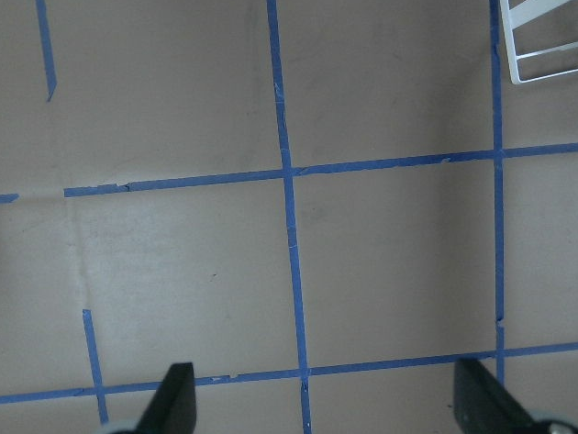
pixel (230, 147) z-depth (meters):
0.473
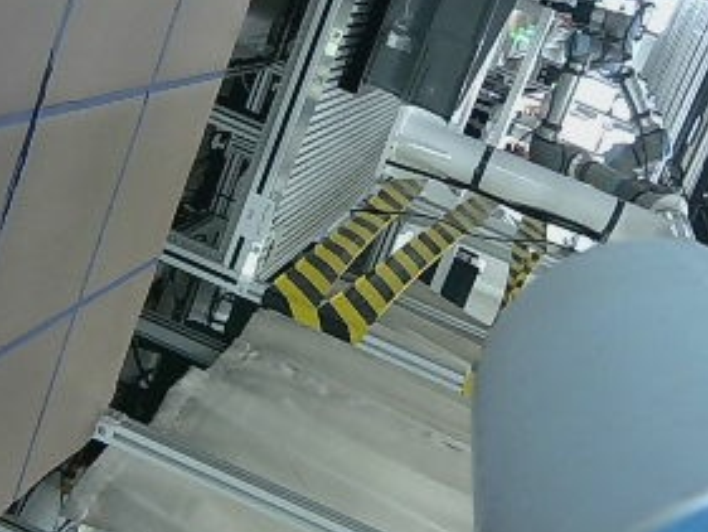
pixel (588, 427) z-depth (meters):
0.146
